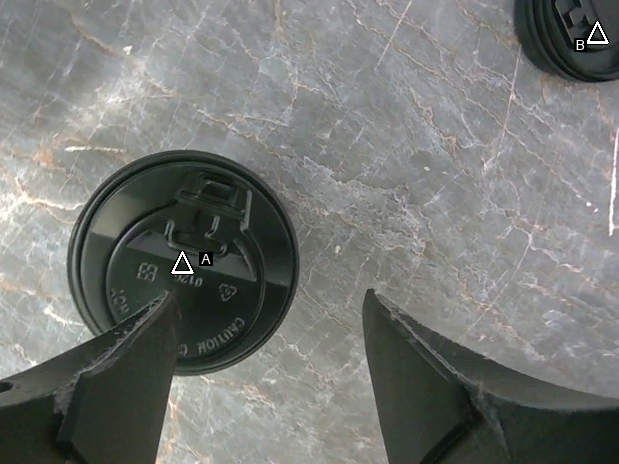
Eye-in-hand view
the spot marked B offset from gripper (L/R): 18.6 cm to the right.
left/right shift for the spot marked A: 3.3 cm to the left.
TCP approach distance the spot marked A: 2.2 cm.
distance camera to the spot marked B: 25.7 cm.
